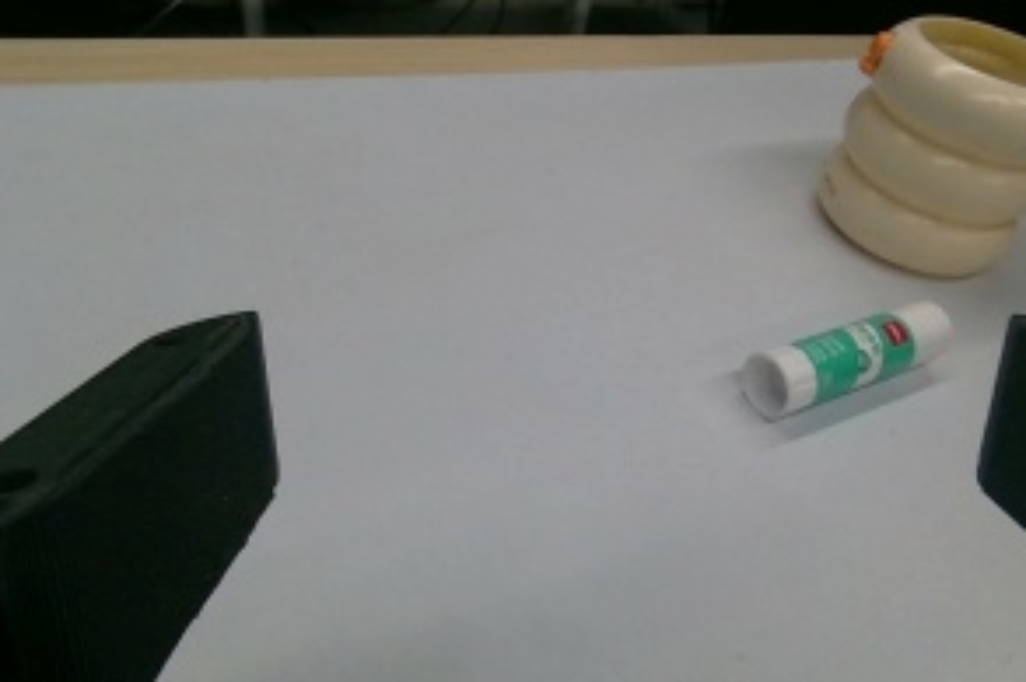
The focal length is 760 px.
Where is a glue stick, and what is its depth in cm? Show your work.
Location: (859, 354)
Opposite edges: (838, 330), (857, 387)
Apparent size = sqrt((857 - 838)**2 + (387 - 330)**2) = 60 px
Actual size ~ 2.3 cm
Distance = focal length * actual size / apparent size = 760 * 2.3 / 60 = 29.1 cm
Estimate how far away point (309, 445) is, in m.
0.24
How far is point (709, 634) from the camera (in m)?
0.22
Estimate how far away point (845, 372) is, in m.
0.29
